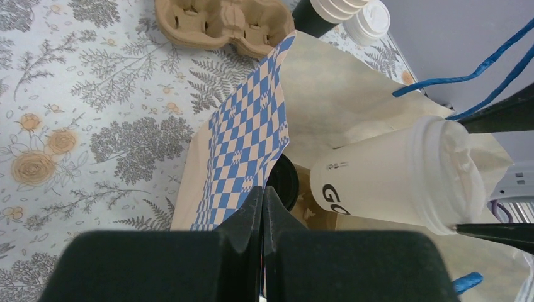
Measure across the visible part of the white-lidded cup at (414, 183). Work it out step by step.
Real span ~ 11.3 cm
Opposite edges: (337, 212), (474, 162)
Apparent span = sqrt((474 - 337)**2 + (212 - 162)**2) = 146 px
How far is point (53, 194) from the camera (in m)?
0.32
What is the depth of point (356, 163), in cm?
22.1
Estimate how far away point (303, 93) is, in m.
0.24
